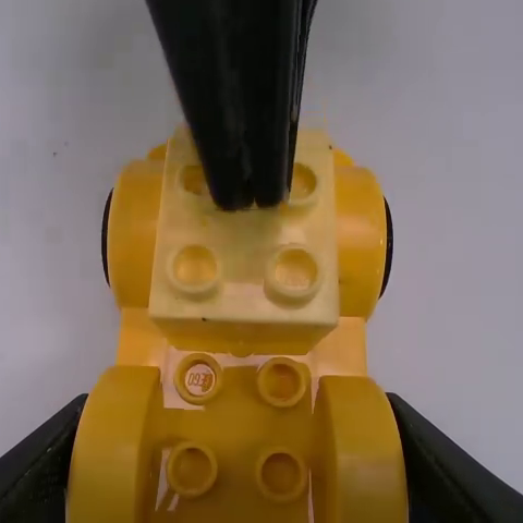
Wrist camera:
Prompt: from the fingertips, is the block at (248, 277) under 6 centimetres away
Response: yep

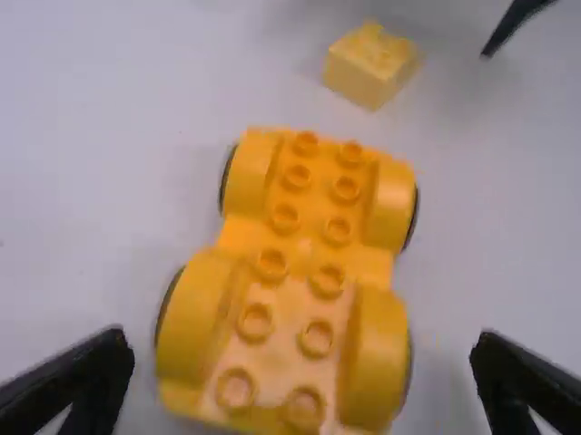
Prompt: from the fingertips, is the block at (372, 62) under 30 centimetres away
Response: yep

